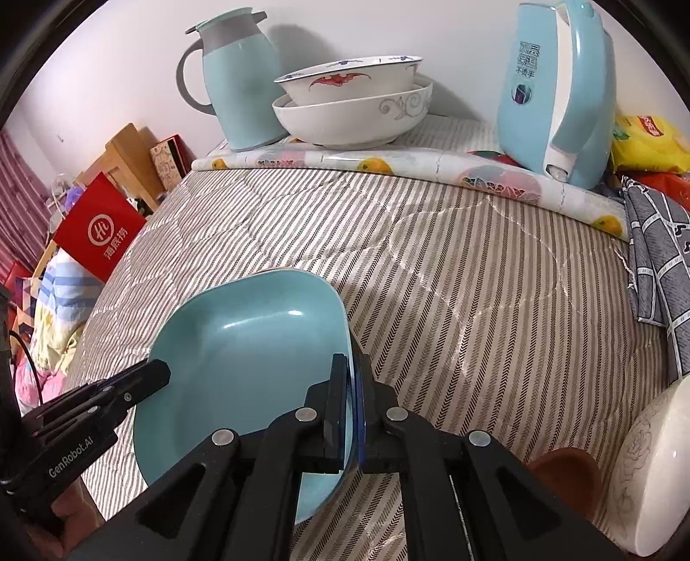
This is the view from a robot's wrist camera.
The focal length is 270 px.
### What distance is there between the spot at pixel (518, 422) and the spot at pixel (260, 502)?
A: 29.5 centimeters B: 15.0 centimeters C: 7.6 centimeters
B

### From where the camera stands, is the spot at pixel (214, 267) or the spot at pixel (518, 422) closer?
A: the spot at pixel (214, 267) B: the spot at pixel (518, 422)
B

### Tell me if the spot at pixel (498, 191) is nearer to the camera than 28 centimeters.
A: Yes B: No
A

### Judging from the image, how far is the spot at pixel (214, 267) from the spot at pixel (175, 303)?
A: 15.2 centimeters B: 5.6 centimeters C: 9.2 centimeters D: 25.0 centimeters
B

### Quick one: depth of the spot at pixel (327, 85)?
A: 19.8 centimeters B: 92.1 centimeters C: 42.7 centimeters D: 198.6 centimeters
A

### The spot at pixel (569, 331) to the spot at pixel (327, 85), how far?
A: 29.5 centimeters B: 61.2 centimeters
A

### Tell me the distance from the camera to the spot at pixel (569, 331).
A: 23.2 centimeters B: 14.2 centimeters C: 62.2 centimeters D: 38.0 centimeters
B

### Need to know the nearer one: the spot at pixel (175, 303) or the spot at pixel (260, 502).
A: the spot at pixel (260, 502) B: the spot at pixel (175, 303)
A

